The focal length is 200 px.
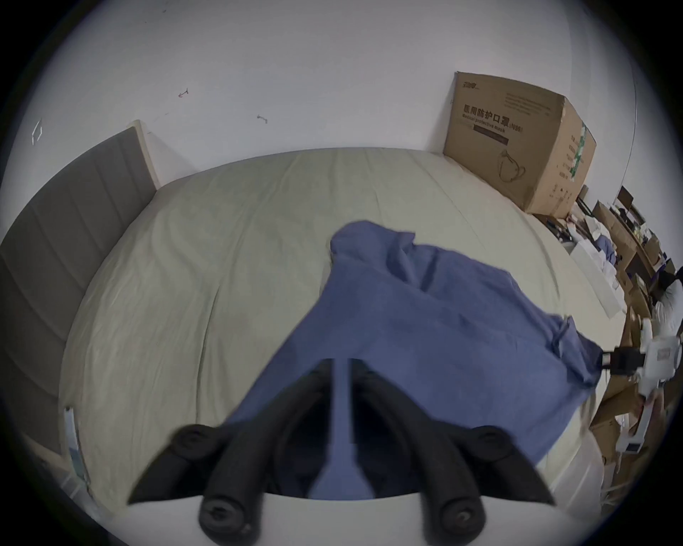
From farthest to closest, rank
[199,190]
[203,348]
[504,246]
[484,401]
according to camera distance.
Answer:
[199,190]
[504,246]
[203,348]
[484,401]

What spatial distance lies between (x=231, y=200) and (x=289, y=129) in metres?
0.483

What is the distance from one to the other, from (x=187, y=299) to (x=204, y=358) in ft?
0.361

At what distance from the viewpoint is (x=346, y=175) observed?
544mm

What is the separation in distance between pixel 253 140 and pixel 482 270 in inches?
36.26

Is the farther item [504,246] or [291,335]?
[504,246]

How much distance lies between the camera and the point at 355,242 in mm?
331

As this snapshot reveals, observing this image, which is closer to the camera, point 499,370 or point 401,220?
point 499,370

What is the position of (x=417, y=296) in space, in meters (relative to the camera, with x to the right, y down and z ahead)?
(0.102, 0.030, 0.259)

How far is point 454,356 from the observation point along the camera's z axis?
8.02 inches

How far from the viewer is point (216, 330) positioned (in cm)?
22.8

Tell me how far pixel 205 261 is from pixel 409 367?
0.360m

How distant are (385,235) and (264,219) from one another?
24.4 centimetres

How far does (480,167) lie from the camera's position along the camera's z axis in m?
0.686

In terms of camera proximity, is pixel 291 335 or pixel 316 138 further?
pixel 316 138

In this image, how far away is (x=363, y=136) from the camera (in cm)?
78.0

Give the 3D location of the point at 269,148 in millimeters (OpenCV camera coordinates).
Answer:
(-312, -545, 731)

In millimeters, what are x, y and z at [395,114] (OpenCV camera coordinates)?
(242, -728, 715)

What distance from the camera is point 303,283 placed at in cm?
28.4

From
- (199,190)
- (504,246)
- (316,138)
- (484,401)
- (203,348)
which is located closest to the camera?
(484,401)

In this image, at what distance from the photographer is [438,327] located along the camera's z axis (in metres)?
0.230

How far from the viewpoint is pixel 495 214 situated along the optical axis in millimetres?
461

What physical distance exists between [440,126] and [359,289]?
1.049m
